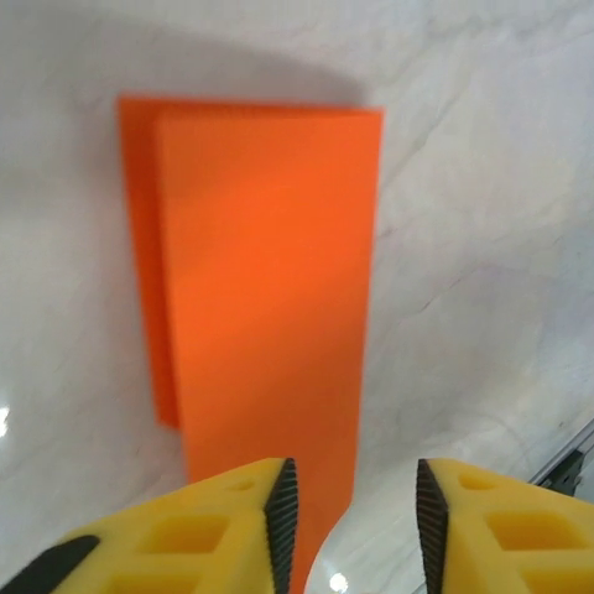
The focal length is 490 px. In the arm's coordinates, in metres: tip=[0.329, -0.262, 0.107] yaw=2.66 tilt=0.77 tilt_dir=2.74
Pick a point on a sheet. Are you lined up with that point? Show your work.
Sheet: at (260, 272)
Where the gripper would land if lowered straight down: (195, 363)
Error right in the picture ≈ 0.024 m
Error up in the picture ≈ 0.021 m
Picture right, in the arm's axes = (cos(yaw), sin(yaw)) = (cos(2.66), sin(2.66)) = (-0.886, 0.463)
Picture up, in the arm's axes = (-sin(yaw), cos(yaw)) = (-0.463, -0.886)
Move = error right × picture right + error up × picture up = 0.024 × (-0.886, 0.463) + 0.021 × (-0.463, -0.886) = (-0.031, -0.007) m
New position = tip + move = (0.329, -0.262) + (-0.031, -0.007) = (0.298, -0.269) m
Distance to move = √((-0.031)² + (-0.007)²) = 0.032 m
Lined up (within 0.02 m)? 0.032 ≥ 0.02, so no
